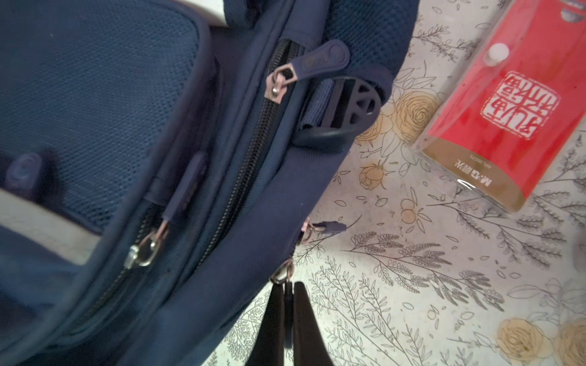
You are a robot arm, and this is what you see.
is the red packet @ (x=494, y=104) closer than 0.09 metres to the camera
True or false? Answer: false
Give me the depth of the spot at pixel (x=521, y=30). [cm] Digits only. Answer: 14.5
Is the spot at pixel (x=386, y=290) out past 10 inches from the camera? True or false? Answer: false
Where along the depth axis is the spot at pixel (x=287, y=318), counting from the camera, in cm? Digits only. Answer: 7.7
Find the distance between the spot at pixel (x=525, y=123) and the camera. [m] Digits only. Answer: 0.143
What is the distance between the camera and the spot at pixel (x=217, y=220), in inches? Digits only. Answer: 3.4
